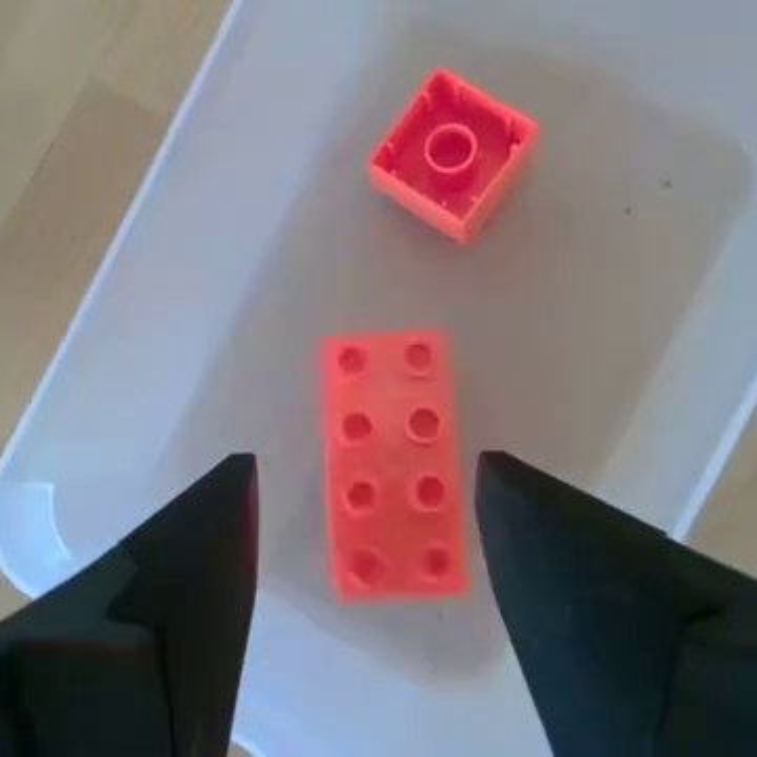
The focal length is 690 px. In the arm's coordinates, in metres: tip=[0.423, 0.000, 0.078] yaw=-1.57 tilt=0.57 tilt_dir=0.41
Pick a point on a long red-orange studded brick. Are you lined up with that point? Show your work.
Long red-orange studded brick: at (390, 467)
Going straight down, the gripper lands at: (408, 493)
Error right in the image ≈ -0.005 m
Error up in the image ≈ 0.006 m
Image right, in the arm's axes = (cos(yaw), sin(yaw)) = (cos(-1.57), sin(-1.57)) = (0.001, -1.000)
Image up, in the arm's axes = (-sin(yaw), cos(yaw)) = (1.000, 0.001)
Move = error right × image right + error up × image up = -0.005 × (0.001, -1.000) + 0.006 × (1.000, 0.001) = (0.006, 0.005) m
Target = tip + move = (0.423, 0.000) + (0.006, 0.005) = (0.429, 0.005) m
Distance to move = √(0.006² + 0.005²) = 0.008 m
Lined up (within 0.02 m)? 0.008 < 0.02, so yes
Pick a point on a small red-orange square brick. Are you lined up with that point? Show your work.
Small red-orange square brick: at (453, 154)
Going straight down, the gripper lands at: (408, 493)
Error right in the image ≈ 0.013 m
Error up in the image ≈ 0.090 m
Image right, in the arm's axes = (cos(yaw), sin(yaw)) = (cos(-1.57), sin(-1.57)) = (0.001, -1.000)
Image up, in the arm's axes = (-sin(yaw), cos(yaw)) = (1.000, 0.001)
Move = error right × image right + error up × image up = 0.013 × (0.001, -1.000) + 0.090 × (1.000, 0.001) = (0.090, -0.013) m
Target = tip + move = (0.423, 0.000) + (0.090, -0.013) = (0.513, -0.013) m
Distance to move = √(0.090² + (-0.013)²) = 0.091 m
Lined up (within 0.02 m)? 0.091 ≥ 0.02, so no
